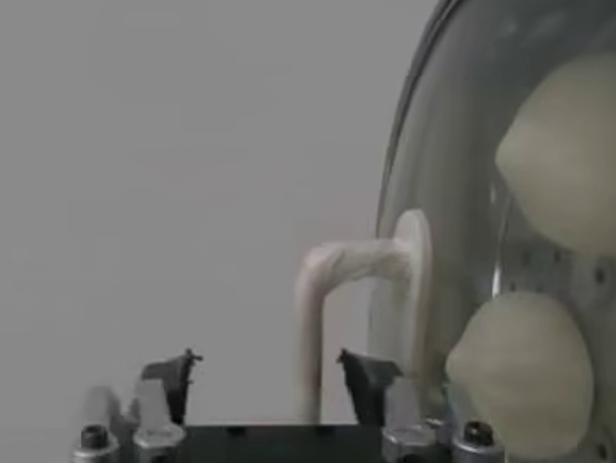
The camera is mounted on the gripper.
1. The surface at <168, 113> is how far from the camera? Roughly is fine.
Roughly 500 millimeters
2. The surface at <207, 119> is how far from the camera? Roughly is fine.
Roughly 506 millimeters
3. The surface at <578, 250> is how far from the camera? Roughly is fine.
Roughly 237 millimeters
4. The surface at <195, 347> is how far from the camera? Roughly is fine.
Roughly 509 millimeters
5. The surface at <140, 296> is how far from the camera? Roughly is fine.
Roughly 499 millimeters
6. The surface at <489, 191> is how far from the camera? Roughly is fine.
Roughly 303 millimeters
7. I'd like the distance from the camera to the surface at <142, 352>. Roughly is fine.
Roughly 500 millimeters
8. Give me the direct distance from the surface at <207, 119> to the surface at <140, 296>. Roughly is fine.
Roughly 166 millimeters
